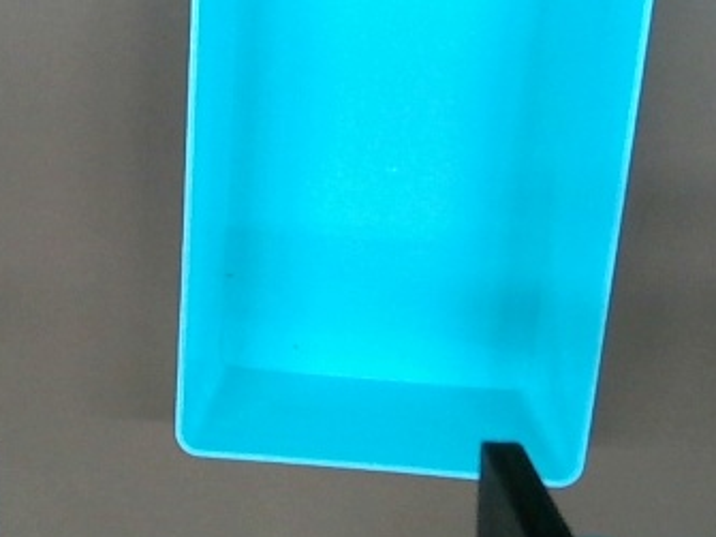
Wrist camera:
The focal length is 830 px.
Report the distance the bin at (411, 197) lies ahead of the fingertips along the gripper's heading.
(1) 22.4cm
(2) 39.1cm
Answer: (2) 39.1cm
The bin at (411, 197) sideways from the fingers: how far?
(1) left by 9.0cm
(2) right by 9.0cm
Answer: (2) right by 9.0cm
